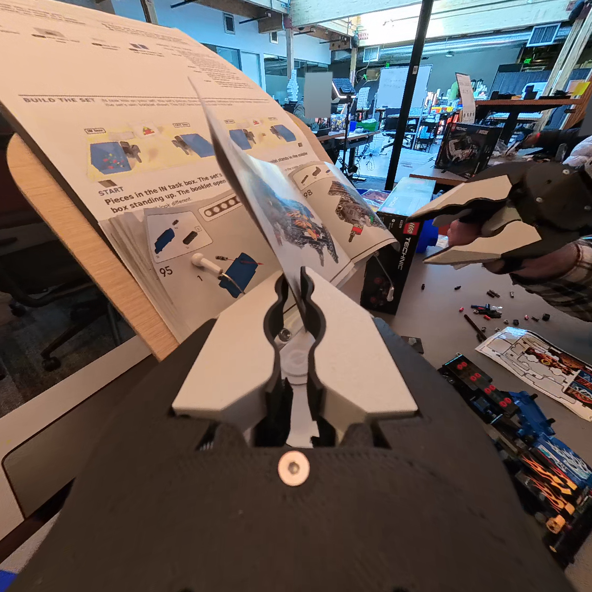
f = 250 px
Point column 503, row 288 nearer to the lens than point column 96, row 143? (yes/no)
no
How far apart, point to point, are the booklet @ column 198, row 256 and point column 319, row 516? [centimetres] Reply in plain English.
Going straight from the booklet @ column 198, row 256 to point column 319, row 516 covers 18.0 centimeters.
In three-dimensional space, how far apart are point column 96, row 143 and point column 470, row 167? [centimetres] Reply in plain English.
The vector from point column 96, row 143 to point column 470, row 167 has a length of 188.2 centimeters.
